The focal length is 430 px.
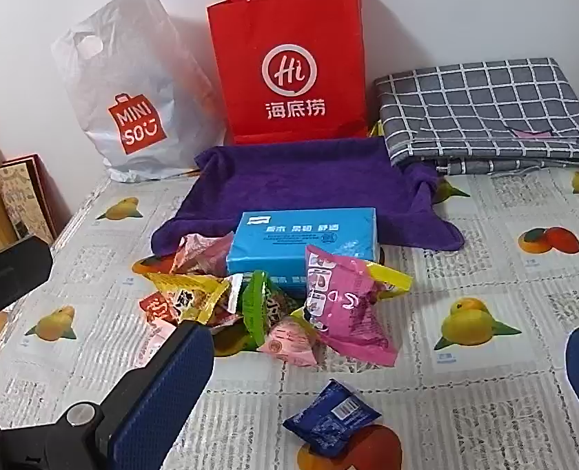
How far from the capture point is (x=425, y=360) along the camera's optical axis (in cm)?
36.4

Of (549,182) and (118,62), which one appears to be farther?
(118,62)

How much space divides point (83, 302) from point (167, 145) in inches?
11.75

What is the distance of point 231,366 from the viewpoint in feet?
1.31

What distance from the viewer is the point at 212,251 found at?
0.47 metres

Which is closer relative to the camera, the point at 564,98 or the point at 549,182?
the point at 549,182

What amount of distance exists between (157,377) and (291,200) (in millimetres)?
523

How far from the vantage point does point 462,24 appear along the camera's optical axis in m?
0.63

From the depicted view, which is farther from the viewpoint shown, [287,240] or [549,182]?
[549,182]

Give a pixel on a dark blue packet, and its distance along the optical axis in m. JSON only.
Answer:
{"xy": [332, 418], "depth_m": 0.323}

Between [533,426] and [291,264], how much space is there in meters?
0.28

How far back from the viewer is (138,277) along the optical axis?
1.751 feet

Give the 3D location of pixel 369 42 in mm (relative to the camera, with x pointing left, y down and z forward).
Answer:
(-130, -337, 680)

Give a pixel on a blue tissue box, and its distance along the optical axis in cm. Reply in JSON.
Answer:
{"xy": [304, 237], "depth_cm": 44.4}

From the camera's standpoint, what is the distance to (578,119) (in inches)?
22.44

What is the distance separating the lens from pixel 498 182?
1.838 ft

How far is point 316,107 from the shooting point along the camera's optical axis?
647mm

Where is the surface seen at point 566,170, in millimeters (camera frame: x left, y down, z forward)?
(-425, -97, 549)

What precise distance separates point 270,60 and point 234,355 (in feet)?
1.41
